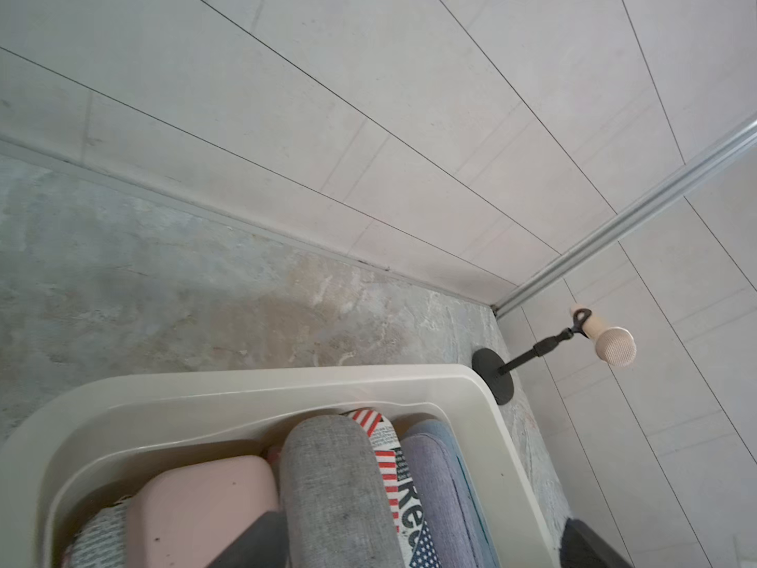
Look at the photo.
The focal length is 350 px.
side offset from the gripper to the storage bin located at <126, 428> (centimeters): left by 13.4
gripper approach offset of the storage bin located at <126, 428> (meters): 0.055
